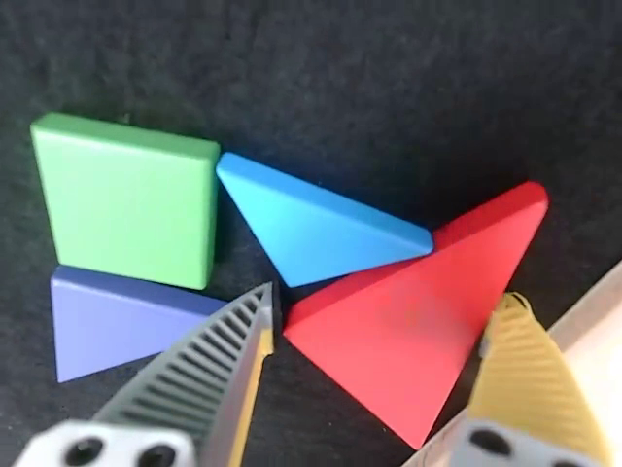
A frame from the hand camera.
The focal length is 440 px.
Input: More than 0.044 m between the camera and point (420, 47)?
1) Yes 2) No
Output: 1
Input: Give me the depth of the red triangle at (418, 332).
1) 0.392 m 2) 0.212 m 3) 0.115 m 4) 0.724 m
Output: 3
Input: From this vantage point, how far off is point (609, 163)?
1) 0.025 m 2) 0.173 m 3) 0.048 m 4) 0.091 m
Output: 4
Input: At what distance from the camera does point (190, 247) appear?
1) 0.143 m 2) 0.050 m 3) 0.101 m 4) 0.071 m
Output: 3
